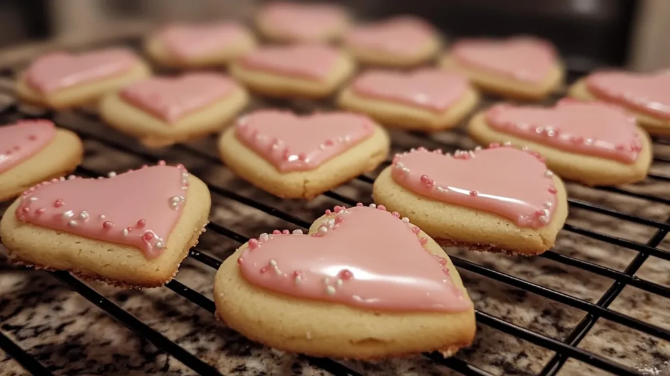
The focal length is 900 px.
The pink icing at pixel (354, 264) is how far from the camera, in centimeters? 24.4 cm
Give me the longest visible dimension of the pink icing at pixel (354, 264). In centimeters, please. 6.3 cm
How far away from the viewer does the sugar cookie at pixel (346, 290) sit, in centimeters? 23.8 cm
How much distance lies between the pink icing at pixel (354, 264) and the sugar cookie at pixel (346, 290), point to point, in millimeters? 9 mm
